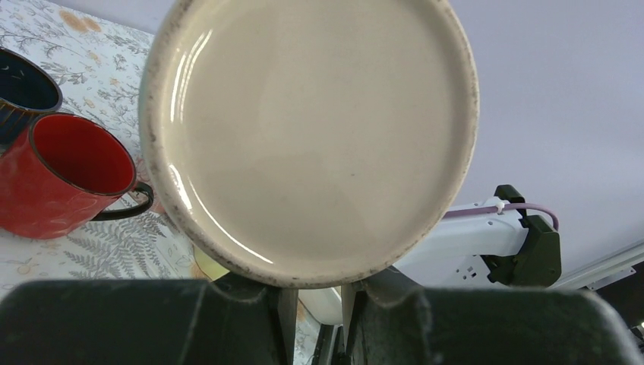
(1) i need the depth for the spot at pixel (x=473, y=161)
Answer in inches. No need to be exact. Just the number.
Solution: 31
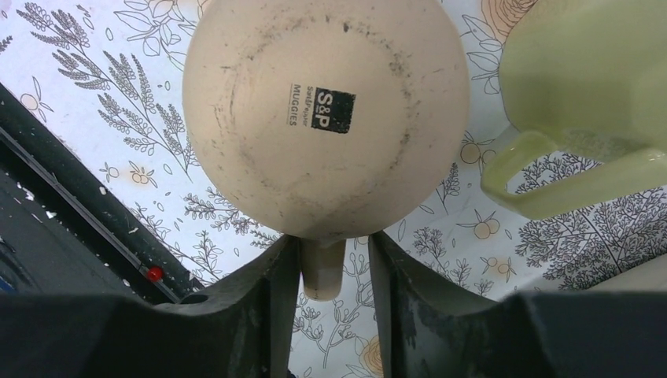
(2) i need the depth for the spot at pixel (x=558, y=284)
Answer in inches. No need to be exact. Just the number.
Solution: 8
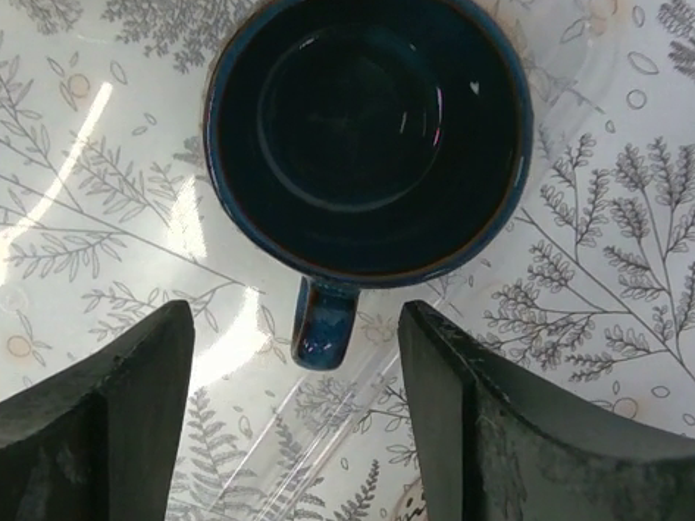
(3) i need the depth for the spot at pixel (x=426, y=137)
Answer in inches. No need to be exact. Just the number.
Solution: 8
